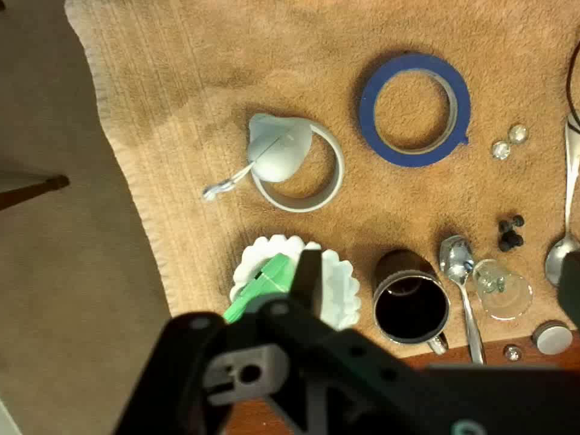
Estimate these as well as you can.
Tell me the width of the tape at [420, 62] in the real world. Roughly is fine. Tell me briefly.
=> The physical width of the tape at [420, 62] comes out to 11 cm.
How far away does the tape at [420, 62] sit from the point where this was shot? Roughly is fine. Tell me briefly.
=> Seen from the camera, the tape at [420, 62] lies at a depth of 41 cm.
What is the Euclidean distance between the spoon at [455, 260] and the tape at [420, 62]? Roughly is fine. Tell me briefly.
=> As the crow flies, the spoon at [455, 260] to the tape at [420, 62] is 20 cm.
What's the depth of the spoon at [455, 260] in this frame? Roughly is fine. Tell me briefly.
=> From the viewpoint of this photo, the spoon at [455, 260] is 47 cm away.
